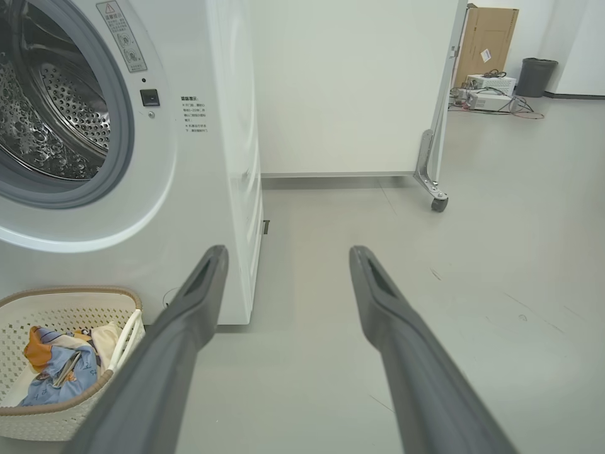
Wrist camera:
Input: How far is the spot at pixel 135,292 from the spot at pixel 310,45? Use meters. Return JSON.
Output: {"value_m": 0.834}
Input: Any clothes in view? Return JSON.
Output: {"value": true}
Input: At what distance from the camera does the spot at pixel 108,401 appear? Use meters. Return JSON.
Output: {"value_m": 0.054}
